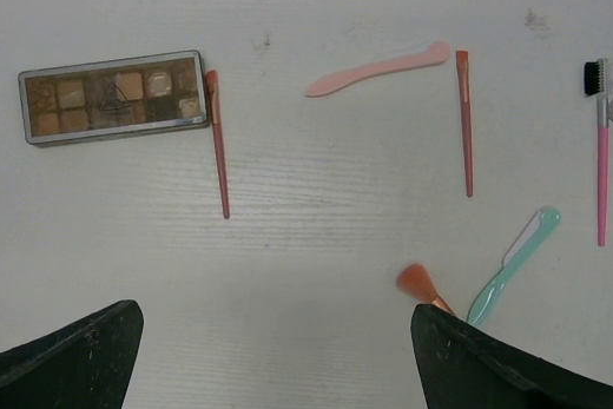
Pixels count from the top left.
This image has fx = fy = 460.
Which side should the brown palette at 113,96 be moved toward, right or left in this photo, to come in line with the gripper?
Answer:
right
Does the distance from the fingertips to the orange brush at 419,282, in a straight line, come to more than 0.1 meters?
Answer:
yes
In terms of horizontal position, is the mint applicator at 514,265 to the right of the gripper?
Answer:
yes
